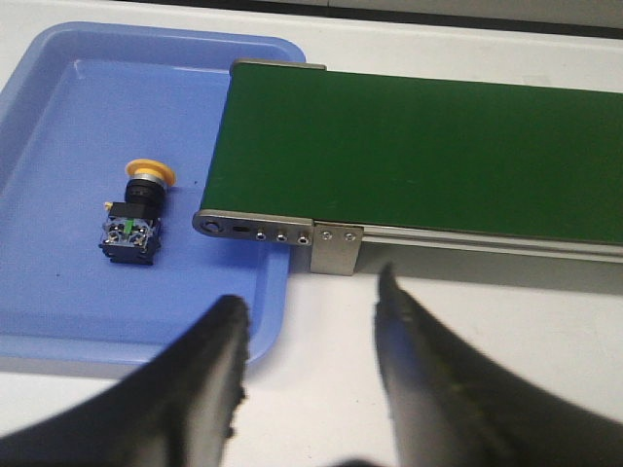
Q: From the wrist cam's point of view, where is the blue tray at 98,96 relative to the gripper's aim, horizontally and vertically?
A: Move the gripper 19.7 cm left and 1.5 cm up.
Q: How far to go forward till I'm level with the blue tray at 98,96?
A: Approx. 37.6 cm.
